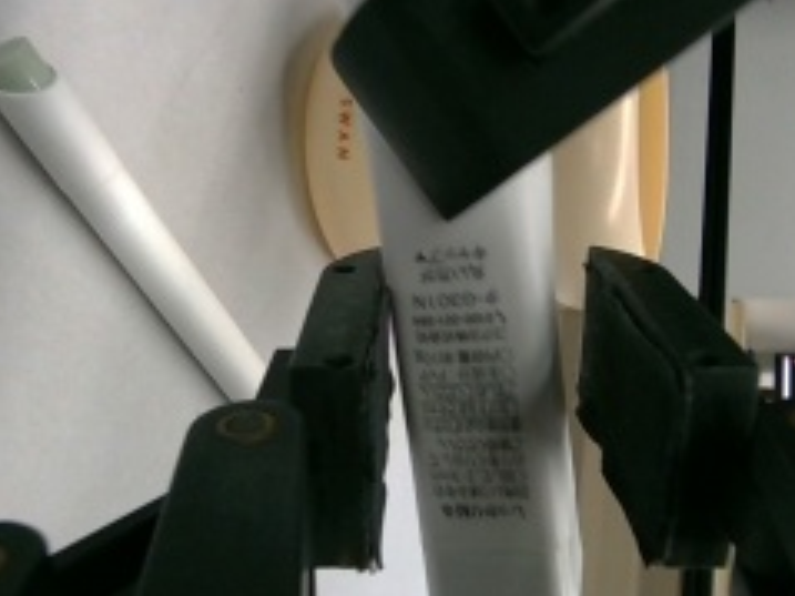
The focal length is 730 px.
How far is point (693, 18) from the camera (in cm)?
6.8
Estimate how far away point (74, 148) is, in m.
0.134
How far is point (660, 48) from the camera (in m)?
0.069
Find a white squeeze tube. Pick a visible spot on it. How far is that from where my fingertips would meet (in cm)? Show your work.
Where the fingertips would meet: pixel (482, 304), depth ≈ 11.2 cm
White squeeze tube: pixel (28, 88), depth ≈ 12.5 cm
Ahead = object depth - fingertip depth = 12.5 - 11.2 = 1.3 cm
Right of the fingertips ≈ -7.8 cm
Down from the fingertips ≈ -3.7 cm
Total distance = √(ahead² + right² + down²) = √(1.3² + (-7.8)² + (-3.7)²) = 8.7 cm
